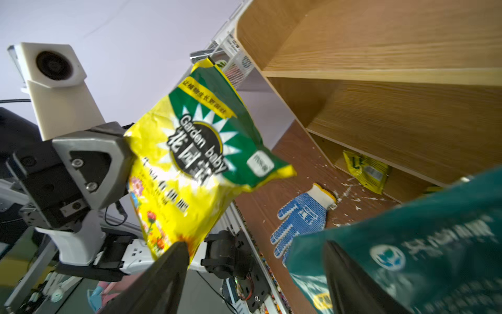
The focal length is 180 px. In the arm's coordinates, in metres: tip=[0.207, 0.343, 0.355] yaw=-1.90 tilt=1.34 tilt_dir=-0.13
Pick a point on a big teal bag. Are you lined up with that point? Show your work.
Big teal bag: at (427, 250)
Spot straight below the gripper: (282, 267)
Gap right in the picture ≈ 0.075 m
Gap up in the picture ≈ 0.006 m
Picture right, in the arm's axes = (cos(yaw), sin(yaw)) = (cos(-1.90), sin(-1.90)) = (-0.323, -0.946)
Picture up, in the arm's axes = (-sin(yaw), cos(yaw)) = (0.946, -0.323)
Move = gap right * picture right + gap up * picture up = 0.075 * (-0.323, -0.946) + 0.006 * (0.946, -0.323) = (-0.019, -0.073) m
Target = tip + move = (0.207, 0.343) + (-0.019, -0.073) = (0.188, 0.270) m
Length of the move = sqrt((-0.019)^2 + (-0.073)^2) = 0.075 m
Lined up (within 0.02 m)? 0.075 >= 0.02, so no
